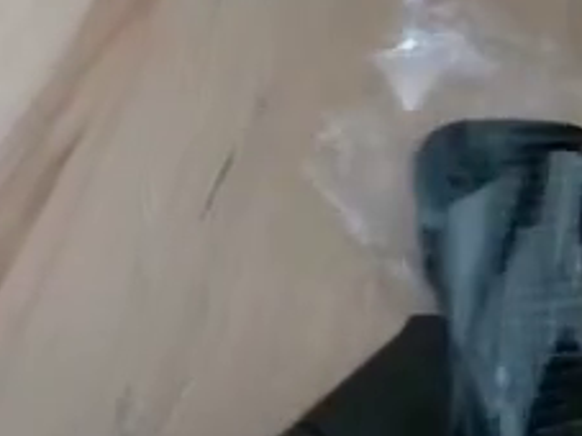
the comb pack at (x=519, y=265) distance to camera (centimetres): 9.1
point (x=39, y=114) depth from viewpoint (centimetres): 11.0
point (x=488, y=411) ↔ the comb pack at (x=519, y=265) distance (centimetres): 1.7
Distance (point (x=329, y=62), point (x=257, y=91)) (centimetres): 1.0
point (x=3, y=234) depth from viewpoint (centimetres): 10.5
